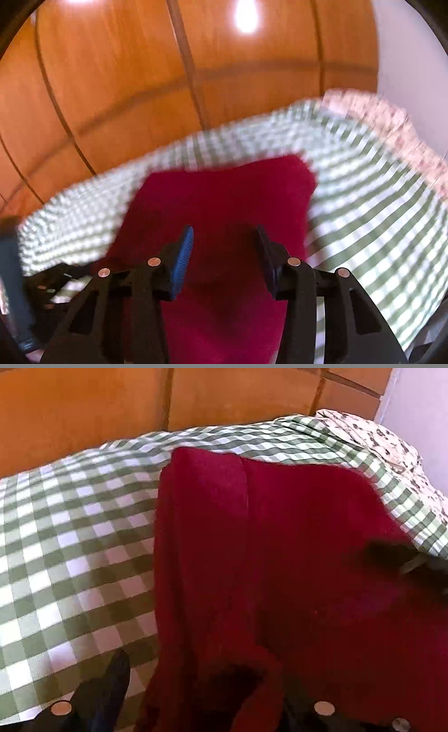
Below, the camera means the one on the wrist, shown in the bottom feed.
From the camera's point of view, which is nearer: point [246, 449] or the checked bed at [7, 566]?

The checked bed at [7, 566].

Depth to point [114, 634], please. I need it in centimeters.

Approx. 14.1 cm.

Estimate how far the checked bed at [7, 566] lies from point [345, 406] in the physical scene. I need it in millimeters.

Approx. 802 mm.

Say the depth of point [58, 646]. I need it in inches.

Approx. 4.9 in.

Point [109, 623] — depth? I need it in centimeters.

Approx. 14.4 cm.

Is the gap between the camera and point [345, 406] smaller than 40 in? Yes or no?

Yes.

